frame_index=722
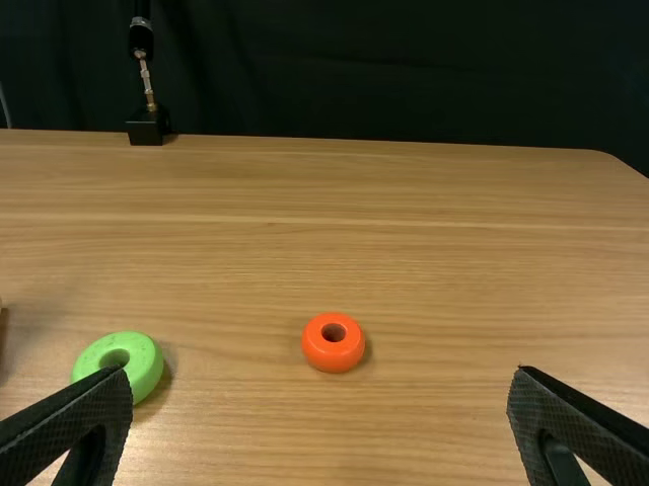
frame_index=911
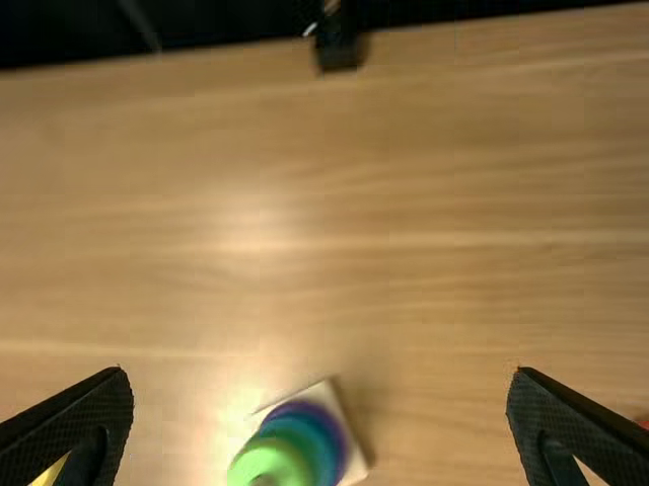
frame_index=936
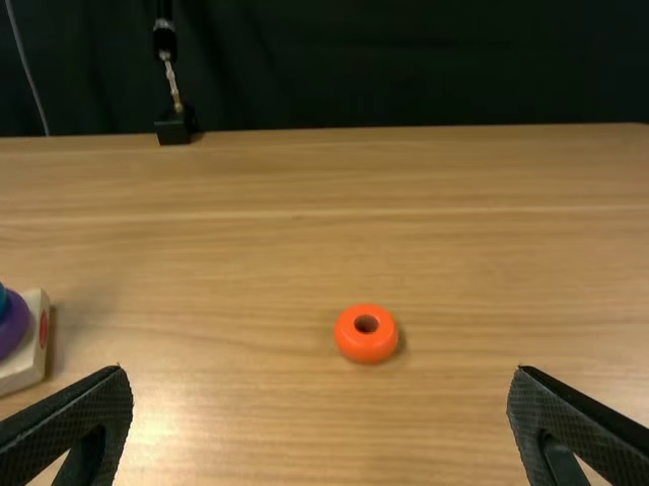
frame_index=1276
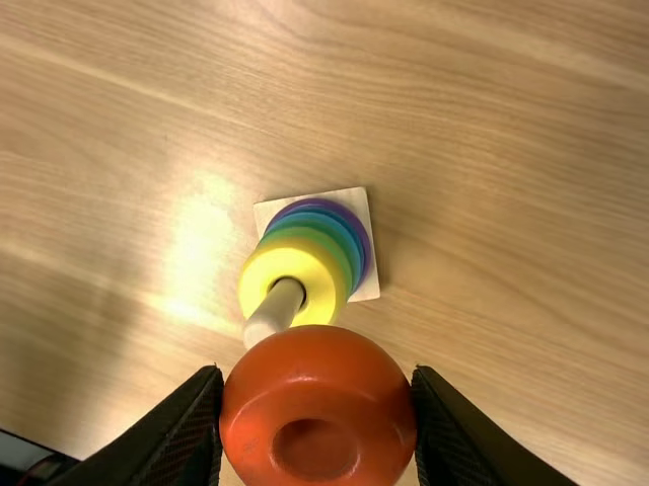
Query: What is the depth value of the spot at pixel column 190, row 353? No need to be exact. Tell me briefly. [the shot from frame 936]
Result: Close to 11 in.
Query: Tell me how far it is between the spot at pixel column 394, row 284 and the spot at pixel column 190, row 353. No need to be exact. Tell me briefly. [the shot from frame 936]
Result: Roughly 7 in in a straight line.
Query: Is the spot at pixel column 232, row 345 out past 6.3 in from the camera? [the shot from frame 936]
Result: Yep.
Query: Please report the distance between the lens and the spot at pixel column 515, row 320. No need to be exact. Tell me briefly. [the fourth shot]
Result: Somewhere near 12 in.
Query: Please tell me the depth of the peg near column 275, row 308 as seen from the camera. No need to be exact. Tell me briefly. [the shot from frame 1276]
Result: Close to 6 in.
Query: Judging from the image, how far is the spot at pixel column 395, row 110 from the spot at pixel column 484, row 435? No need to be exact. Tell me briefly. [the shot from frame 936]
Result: It's about 23 in.
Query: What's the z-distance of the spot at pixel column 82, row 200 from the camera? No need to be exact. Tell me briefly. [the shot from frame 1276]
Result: Its depth is about 13 in.
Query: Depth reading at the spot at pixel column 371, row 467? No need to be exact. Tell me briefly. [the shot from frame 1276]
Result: The spot at pixel column 371, row 467 sits about 3 in away.
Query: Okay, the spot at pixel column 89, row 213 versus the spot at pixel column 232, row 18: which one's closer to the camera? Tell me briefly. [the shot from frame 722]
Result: Pretty sure it's the spot at pixel column 89, row 213.
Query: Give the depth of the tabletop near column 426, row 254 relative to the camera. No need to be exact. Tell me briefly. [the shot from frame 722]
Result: It's 15 in away.
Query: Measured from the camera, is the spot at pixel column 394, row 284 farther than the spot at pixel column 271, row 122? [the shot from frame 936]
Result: Nope.
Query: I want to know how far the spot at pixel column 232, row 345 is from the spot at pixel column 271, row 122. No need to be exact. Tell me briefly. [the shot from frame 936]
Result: approx 21 in
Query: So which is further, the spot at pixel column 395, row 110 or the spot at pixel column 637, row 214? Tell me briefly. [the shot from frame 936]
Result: My answer is the spot at pixel column 395, row 110.
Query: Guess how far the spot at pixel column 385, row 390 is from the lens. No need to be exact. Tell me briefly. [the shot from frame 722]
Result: Its depth is about 10 in.
